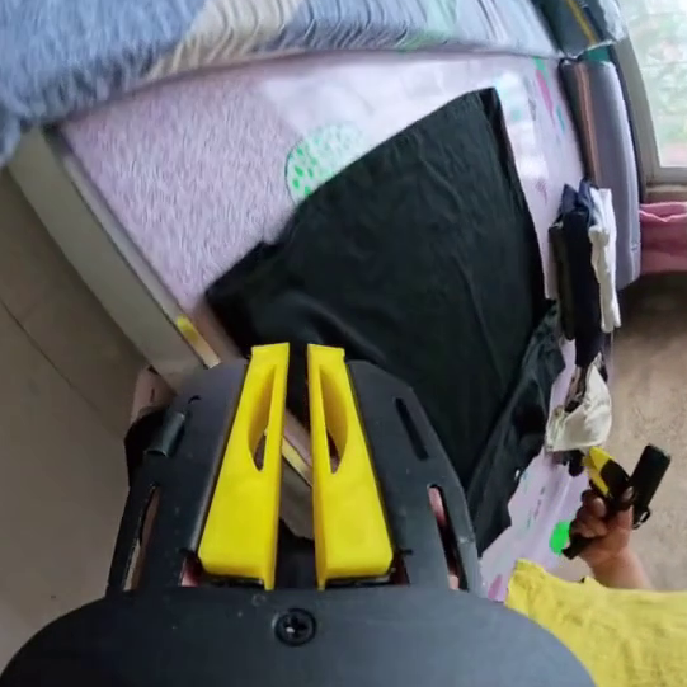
Q: Is pixel x=241, y=466 in excess of 40 mm from the lens? True or false?
A: true
Q: Length of the straight line joining pixel x=180, y=508 and pixel x=241, y=466? Report lengths in millimetres.
A: 17 mm
Q: how much further is pixel x=180, y=287 than pixel x=324, y=629 from the cam
Report lengths in millimetres.
A: 135 mm
Q: checking depth order, pixel x=206, y=287 or pixel x=250, y=533 nearer the camera?
A: pixel x=250, y=533
Q: If I drew a straight line from pixel x=180, y=287 to pixel x=324, y=629, how long would it be? Report lengths in millimetres.
A: 175 mm
Q: Judge whether pixel x=180, y=508 lies more than 30 mm away from the camera. True or false?
A: true
Q: Guess how far pixel x=192, y=459 is from the lens. Report lengths in millimetres.
A: 76 mm
